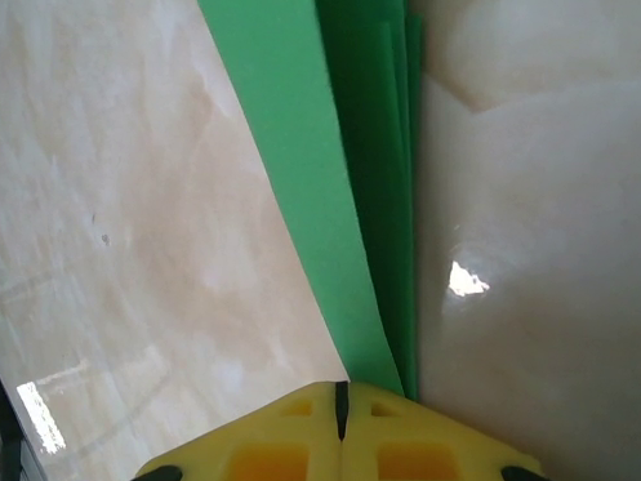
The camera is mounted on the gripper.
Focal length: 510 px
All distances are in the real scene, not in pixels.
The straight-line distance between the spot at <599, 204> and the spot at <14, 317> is 11 in.
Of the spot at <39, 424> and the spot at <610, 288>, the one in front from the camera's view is the spot at <610, 288>.
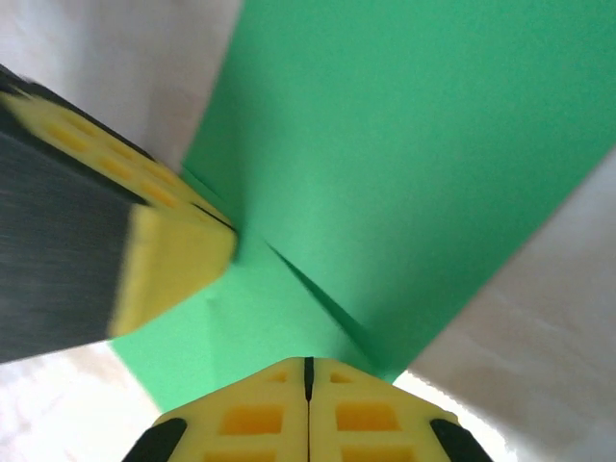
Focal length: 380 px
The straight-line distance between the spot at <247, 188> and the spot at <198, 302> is 2 in.
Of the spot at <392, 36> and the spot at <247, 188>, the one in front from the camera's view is the spot at <392, 36>.
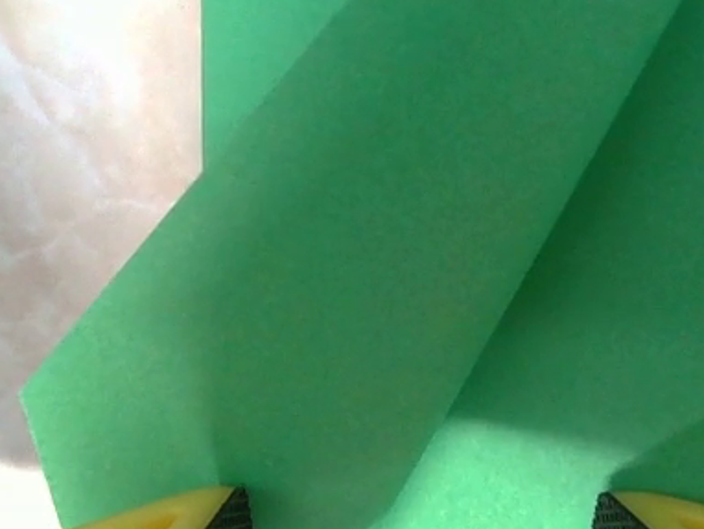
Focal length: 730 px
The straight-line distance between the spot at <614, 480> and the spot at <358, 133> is 2 in.
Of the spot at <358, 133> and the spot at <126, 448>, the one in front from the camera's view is the spot at <358, 133>.
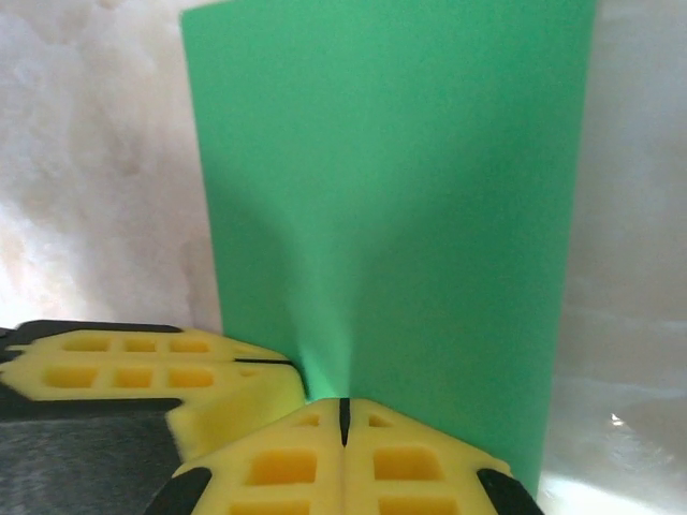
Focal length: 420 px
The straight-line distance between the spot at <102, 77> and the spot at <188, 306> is 3 in.
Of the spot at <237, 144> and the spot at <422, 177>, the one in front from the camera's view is the spot at <422, 177>.
